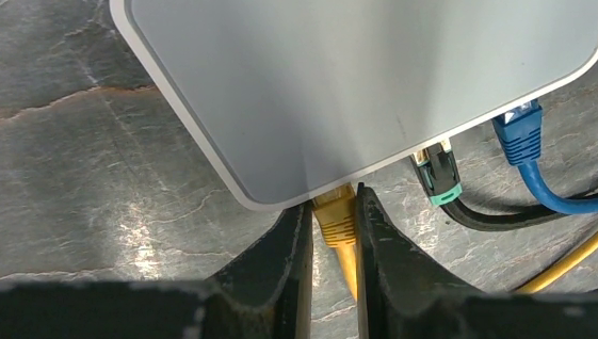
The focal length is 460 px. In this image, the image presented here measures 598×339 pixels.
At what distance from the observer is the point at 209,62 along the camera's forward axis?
0.092 meters

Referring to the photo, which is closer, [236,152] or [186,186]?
[236,152]

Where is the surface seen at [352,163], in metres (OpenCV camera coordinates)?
(0.014, -0.002, 0.117)

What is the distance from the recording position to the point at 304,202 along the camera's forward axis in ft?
0.403

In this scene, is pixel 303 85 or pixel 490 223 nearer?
pixel 303 85

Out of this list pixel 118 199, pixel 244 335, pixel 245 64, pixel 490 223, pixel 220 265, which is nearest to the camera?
pixel 244 335

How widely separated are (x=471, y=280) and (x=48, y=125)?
0.191 m

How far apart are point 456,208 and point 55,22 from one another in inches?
5.68

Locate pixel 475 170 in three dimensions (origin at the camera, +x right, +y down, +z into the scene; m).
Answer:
(0.068, 0.000, 0.173)

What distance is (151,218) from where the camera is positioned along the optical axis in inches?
5.54

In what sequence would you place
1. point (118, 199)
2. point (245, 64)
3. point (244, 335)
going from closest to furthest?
1. point (244, 335)
2. point (245, 64)
3. point (118, 199)

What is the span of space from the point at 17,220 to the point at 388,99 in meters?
0.101

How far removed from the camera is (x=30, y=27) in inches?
3.96

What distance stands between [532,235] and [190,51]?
0.192m

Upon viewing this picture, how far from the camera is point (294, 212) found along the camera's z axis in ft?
0.381

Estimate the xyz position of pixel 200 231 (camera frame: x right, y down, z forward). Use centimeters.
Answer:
(-3.0, 1.9, 15.0)

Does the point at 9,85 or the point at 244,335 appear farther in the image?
the point at 9,85

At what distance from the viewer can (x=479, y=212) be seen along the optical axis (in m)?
0.191

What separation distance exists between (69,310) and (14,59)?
89 millimetres

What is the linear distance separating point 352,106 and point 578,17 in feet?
0.194

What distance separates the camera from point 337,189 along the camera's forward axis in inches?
5.08

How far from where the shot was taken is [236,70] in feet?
0.310

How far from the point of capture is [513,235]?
0.210 meters
